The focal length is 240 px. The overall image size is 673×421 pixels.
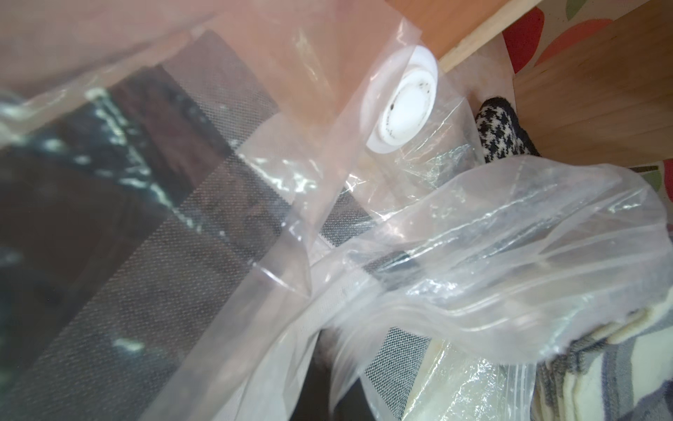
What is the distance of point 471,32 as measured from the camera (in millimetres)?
123

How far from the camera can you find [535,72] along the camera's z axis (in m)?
0.419

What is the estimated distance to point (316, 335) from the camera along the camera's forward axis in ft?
0.318

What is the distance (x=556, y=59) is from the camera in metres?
0.391

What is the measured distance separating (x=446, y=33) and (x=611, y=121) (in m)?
0.379

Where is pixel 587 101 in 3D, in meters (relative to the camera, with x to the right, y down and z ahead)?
(0.380, -0.147, 0.350)

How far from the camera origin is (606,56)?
1.098ft

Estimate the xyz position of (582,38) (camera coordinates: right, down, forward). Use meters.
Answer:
(0.423, -0.267, 0.398)

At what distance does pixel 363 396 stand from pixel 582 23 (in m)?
0.646

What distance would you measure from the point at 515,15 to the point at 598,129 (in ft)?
1.228

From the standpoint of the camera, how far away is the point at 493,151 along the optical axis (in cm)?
30.4

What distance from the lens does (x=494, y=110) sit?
325 mm

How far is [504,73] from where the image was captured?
441mm

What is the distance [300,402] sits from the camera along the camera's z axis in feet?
0.198

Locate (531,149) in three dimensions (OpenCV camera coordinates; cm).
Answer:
(29.4, -7.9, 34.8)

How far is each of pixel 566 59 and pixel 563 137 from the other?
0.118 meters
